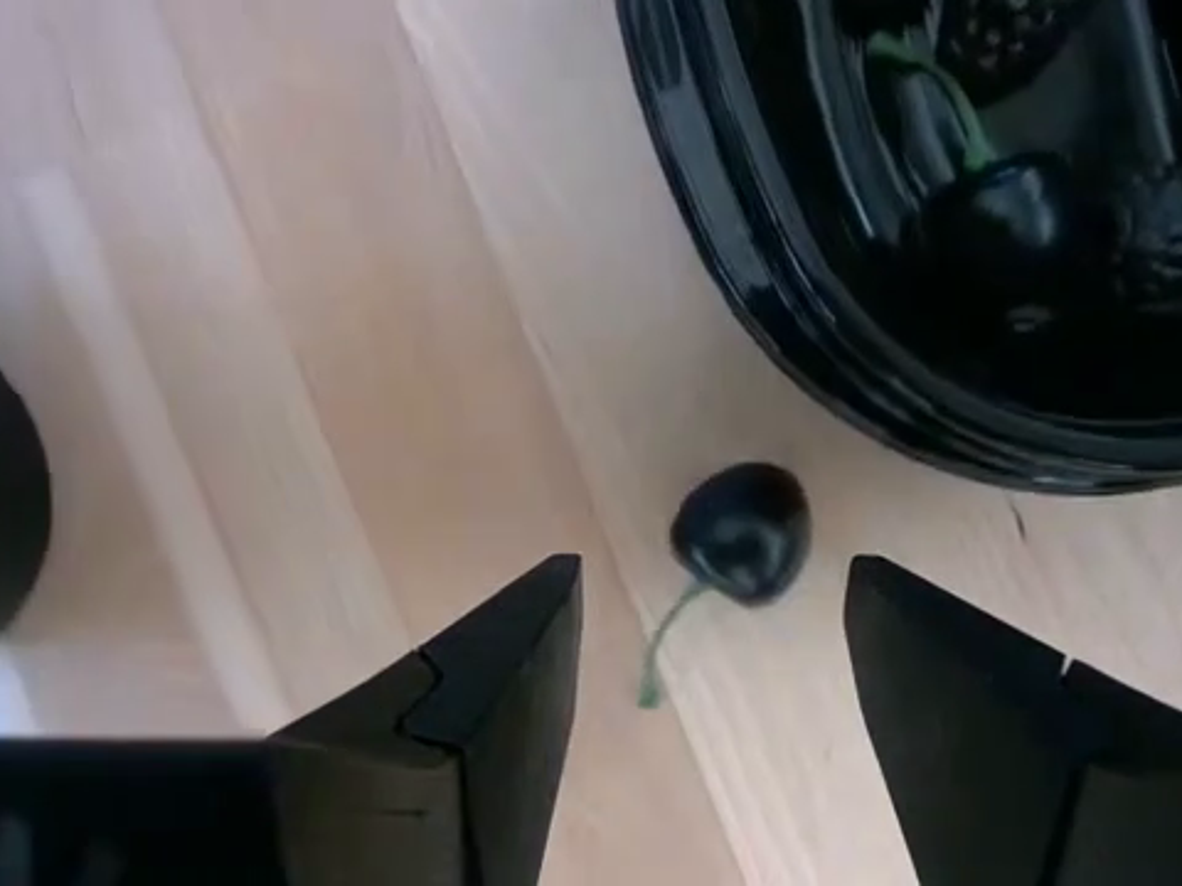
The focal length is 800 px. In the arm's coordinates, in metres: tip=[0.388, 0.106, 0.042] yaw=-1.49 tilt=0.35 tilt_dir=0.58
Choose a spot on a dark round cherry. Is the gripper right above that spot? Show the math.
Dark round cherry: pixel (742, 525)
Where the gripper would land: (739, 547)
Offset right in the picture: about 0.000 m
Offset up in the picture: about 0.004 m
Picture right, in the arm's axes = (cos(yaw), sin(yaw)) = (cos(-1.49), sin(-1.49)) = (0.081, -0.997)
Picture up, in the arm's axes = (-sin(yaw), cos(yaw)) = (0.997, 0.081)
Move = offset right * picture right + offset up * picture up = 0.000 * (0.081, -0.997) + 0.004 * (0.997, 0.081) = (0.004, 0.000) m
Target = tip + move = (0.388, 0.106) + (0.004, 0.000) = (0.392, 0.106) m
Length of the move = sqrt(0.004^2 + 0.000^2) = 0.004 m
Lined up (within 0.02 m)? 0.004 < 0.02, so yes
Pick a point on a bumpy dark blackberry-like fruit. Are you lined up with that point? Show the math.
Bumpy dark blackberry-like fruit: pixel (1168, 244)
Where the gripper would land: (739, 547)
Offset right in the picture: about 0.069 m
Offset up in the picture: about 0.052 m
Picture right, in the arm's axes = (cos(yaw), sin(yaw)) = (cos(-1.49), sin(-1.49)) = (0.081, -0.997)
Picture up, in the arm's axes = (-sin(yaw), cos(yaw)) = (0.997, 0.081)
Move = offset right * picture right + offset up * picture up = 0.069 * (0.081, -0.997) + 0.052 * (0.997, 0.081) = (0.057, -0.065) m
Target = tip + move = (0.388, 0.106) + (0.057, -0.065) = (0.445, 0.041) m
Length of the move = sqrt(0.057^2 + (-0.065)^2) = 0.086 m
Lined up (within 0.02 m)? 0.086 >= 0.02, so no
